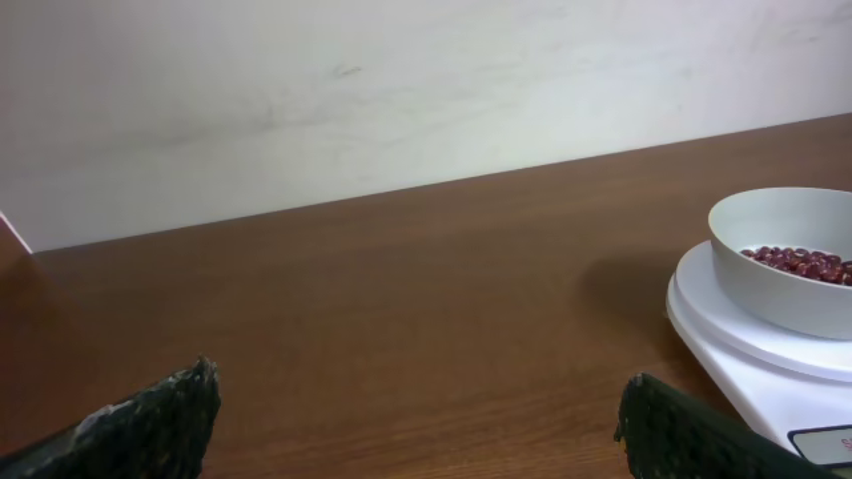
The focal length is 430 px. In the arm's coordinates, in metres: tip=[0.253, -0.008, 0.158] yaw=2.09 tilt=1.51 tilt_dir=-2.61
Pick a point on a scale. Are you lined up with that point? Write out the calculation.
Scale: at (779, 370)
Going straight down, the gripper lands: below the picture
Error right in the picture: about 0.185 m
Error up in the picture: about 0.114 m
Picture right, in the arm's axes = (cos(yaw), sin(yaw)) = (cos(2.09), sin(2.09)) = (-0.496, 0.868)
Picture up, in the arm's axes = (-sin(yaw), cos(yaw)) = (-0.868, -0.496)
Move = error right * picture right + error up * picture up = 0.185 * (-0.496, 0.868) + 0.114 * (-0.868, -0.496) = (-0.191, 0.104) m
Goal = tip + move = (0.253, -0.008) + (-0.191, 0.104) = (0.062, 0.096) m
Distance to move = sqrt((-0.191)^2 + 0.104^2) = 0.217 m
Lined up (within 0.02 m)? 0.217 >= 0.02, so no
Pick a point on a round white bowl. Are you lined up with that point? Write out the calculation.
Round white bowl: at (774, 217)
Going straight down, the gripper lands: below the picture
Error right in the picture: about 0.239 m
Error up in the picture: about 0.213 m
Picture right, in the arm's axes = (cos(yaw), sin(yaw)) = (cos(2.09), sin(2.09)) = (-0.496, 0.868)
Picture up, in the arm's axes = (-sin(yaw), cos(yaw)) = (-0.868, -0.496)
Move = error right * picture right + error up * picture up = 0.239 * (-0.496, 0.868) + 0.213 * (-0.868, -0.496) = (-0.303, 0.102) m
Goal = tip + move = (0.253, -0.008) + (-0.303, 0.102) = (-0.050, 0.094) m
Distance to move = sqrt((-0.303)^2 + 0.102^2) = 0.320 m
Lined up (within 0.02 m)? 0.320 >= 0.02, so no
